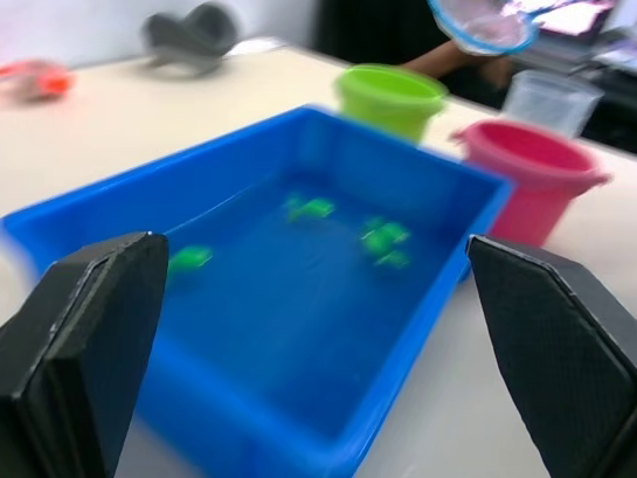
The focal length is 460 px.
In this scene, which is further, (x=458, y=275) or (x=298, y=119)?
(x=298, y=119)

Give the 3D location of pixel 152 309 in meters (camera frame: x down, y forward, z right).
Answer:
(0.014, 0.091, -0.033)

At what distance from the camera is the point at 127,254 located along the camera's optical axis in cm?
7.6

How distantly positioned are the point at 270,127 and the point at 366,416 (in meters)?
0.250

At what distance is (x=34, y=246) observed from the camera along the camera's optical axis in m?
0.206

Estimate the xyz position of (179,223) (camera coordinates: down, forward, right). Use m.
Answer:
(-0.010, 0.305, -0.094)

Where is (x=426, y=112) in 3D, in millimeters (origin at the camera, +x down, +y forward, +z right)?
(-116, 418, 98)

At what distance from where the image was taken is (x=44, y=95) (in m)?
0.491

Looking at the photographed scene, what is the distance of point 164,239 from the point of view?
0.325ft

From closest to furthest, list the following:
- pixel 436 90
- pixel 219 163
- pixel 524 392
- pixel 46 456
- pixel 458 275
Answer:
pixel 46 456 < pixel 524 392 < pixel 458 275 < pixel 219 163 < pixel 436 90

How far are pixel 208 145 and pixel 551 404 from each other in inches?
10.50

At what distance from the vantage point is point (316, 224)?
359mm

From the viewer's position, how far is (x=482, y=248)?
97 millimetres

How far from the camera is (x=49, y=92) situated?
1.595ft

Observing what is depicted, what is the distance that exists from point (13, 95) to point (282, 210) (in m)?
0.356

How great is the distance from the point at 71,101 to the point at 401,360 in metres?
0.496

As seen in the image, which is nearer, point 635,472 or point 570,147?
point 635,472

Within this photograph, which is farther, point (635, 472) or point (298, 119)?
point (298, 119)

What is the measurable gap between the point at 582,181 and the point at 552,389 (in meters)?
0.317

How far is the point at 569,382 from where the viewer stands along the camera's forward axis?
68mm

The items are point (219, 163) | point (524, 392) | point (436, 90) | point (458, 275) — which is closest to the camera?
point (524, 392)

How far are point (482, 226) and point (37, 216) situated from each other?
233 millimetres

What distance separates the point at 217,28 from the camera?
0.697 m
